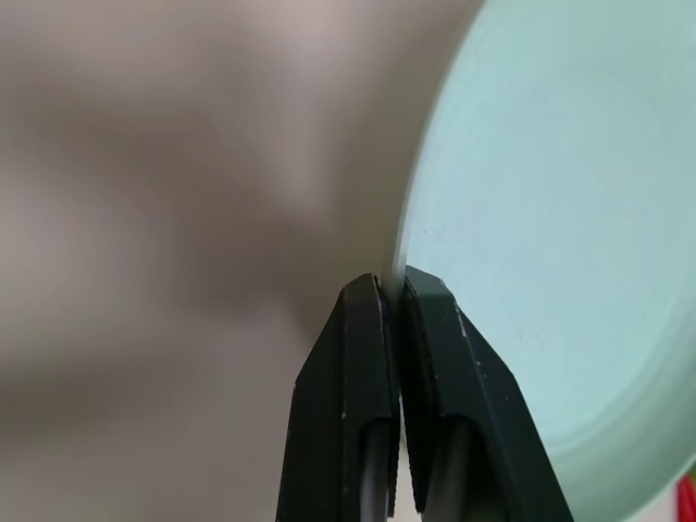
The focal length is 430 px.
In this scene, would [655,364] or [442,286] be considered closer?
[442,286]

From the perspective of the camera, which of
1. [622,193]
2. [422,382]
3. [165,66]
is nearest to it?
[422,382]

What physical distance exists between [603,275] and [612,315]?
19 millimetres

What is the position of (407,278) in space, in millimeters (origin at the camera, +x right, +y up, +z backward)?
(13, -4, -84)

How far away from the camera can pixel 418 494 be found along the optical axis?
0.229ft

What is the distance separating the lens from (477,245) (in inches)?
4.56

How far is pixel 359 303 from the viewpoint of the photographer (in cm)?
7.6

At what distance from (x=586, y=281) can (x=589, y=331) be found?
20mm

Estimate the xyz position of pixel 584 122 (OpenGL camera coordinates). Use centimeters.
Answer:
(7.4, 4.2, -13.0)

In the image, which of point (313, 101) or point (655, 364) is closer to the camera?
point (313, 101)

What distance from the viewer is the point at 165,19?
100 millimetres

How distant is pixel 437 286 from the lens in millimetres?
81

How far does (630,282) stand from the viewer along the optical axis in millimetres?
155

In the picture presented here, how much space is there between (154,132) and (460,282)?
0.277ft

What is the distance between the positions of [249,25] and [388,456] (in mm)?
106

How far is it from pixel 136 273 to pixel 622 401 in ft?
0.584

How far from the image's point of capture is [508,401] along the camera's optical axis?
64 mm

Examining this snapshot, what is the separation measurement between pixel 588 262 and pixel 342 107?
9.4 centimetres

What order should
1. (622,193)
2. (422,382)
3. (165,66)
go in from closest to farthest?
(422,382), (165,66), (622,193)

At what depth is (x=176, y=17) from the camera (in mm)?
101

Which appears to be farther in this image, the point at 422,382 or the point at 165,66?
the point at 165,66

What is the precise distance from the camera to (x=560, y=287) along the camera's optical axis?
134mm

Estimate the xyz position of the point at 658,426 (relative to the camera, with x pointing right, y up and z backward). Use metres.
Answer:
(0.123, -0.065, -0.165)
